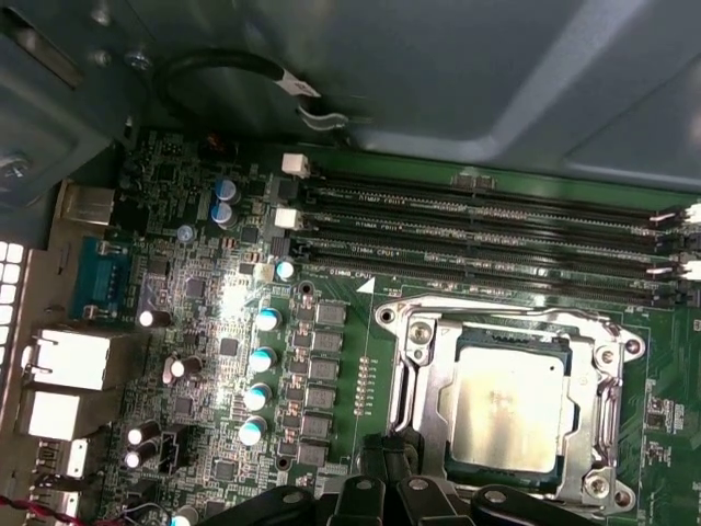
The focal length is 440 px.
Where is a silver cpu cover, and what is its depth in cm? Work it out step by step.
Position in the image: (519, 399)
Edge pixels: (392, 394), (619, 416)
Apparent size = √((619 − 392)² + (416 − 394)²) = 228 px
True size ≈ 8.3 cm
Distance = focal length × true size ÷ apparent size = 440 × 8.3 ÷ 228 = 16.0 cm
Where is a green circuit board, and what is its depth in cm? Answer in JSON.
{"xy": [215, 279], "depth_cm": 16.9}
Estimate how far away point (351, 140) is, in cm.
17.0
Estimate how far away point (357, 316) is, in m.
0.167
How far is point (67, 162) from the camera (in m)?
0.119
